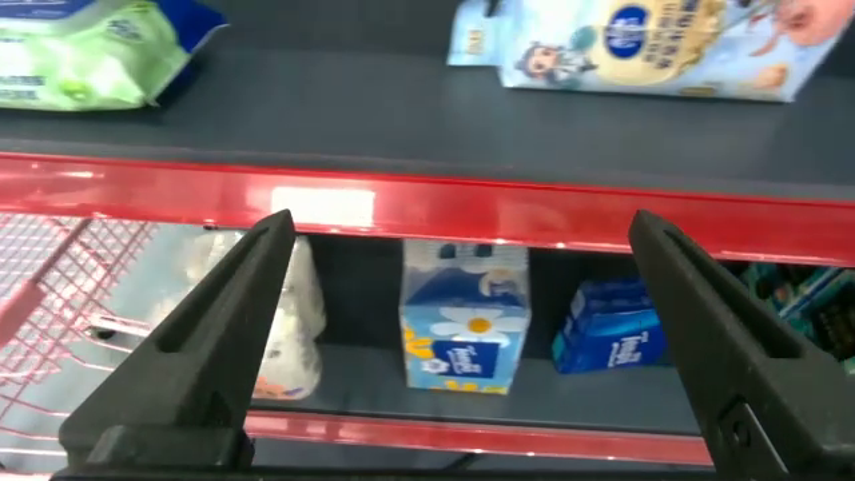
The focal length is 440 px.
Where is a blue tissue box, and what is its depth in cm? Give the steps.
Location: (464, 294)
Endpoints: (399, 313), (527, 321)
Span in the image = √((527 - 399)² + (321 - 313)²) = 128 px
Actual span ≈ 12.5 cm
Depth = focal length × actual span / span in the image = 440 × 12.5 / 128 = 43.0 cm
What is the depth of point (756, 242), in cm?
24.9
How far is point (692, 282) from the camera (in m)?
0.097
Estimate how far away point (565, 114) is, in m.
0.281
